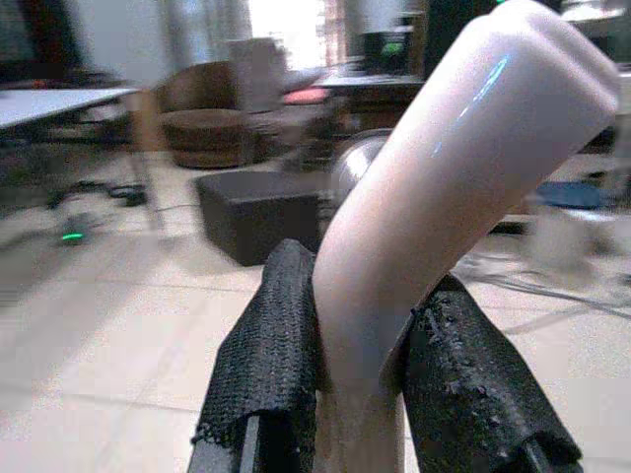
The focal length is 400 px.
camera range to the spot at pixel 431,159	6.2 centimetres.
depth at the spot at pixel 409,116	6.8 centimetres.
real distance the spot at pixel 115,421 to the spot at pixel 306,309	110.3 centimetres.
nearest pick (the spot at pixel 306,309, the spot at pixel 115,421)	The spot at pixel 306,309.
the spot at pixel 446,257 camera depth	6.6 centimetres.
